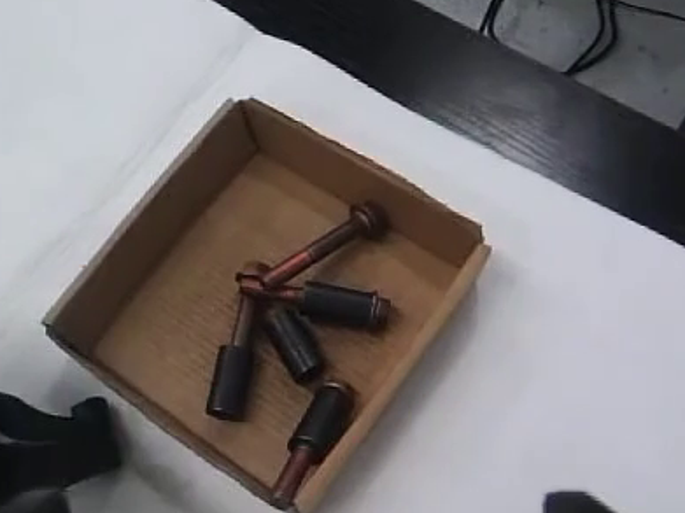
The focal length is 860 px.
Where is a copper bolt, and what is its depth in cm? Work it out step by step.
Location: (367, 221)
Edges: (270, 268), (385, 212)
Size in the image = sqrt((385 - 270)^2 + (268 - 212)^2) = 128 px
Actual size: about 6.5 cm
Depth = focal length * actual size / size in the image = 860 * 6.5 / 128 = 43.7 cm
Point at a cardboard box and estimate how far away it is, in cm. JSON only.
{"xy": [258, 186], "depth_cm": 46.1}
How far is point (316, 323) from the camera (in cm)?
42.7
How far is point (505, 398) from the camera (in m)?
0.407
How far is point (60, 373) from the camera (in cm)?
43.5
